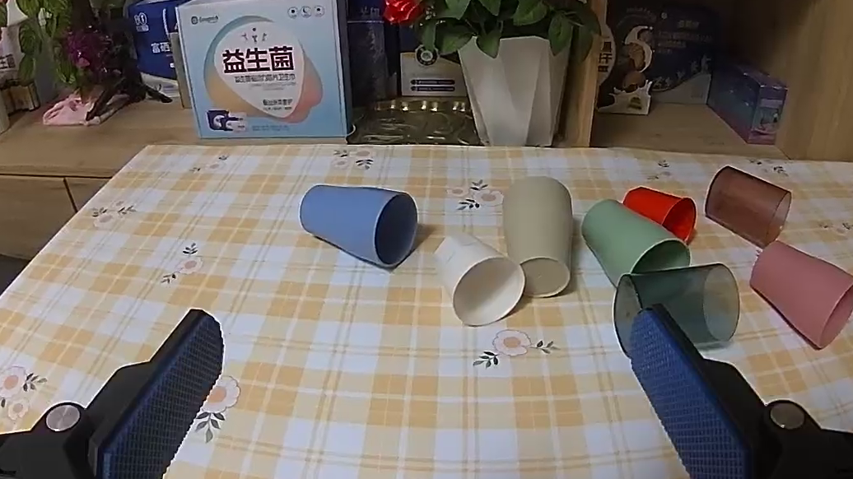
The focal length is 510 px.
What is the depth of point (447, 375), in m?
0.367
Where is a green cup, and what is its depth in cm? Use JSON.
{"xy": [625, 240], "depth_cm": 42.1}
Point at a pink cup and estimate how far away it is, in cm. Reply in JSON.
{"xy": [813, 292], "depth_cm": 33.9}
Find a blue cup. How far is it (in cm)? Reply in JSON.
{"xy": [369, 221], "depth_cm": 45.1}
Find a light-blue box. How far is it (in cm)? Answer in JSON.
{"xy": [263, 58], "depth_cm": 76.2}
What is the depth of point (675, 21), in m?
0.868
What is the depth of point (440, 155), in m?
0.700
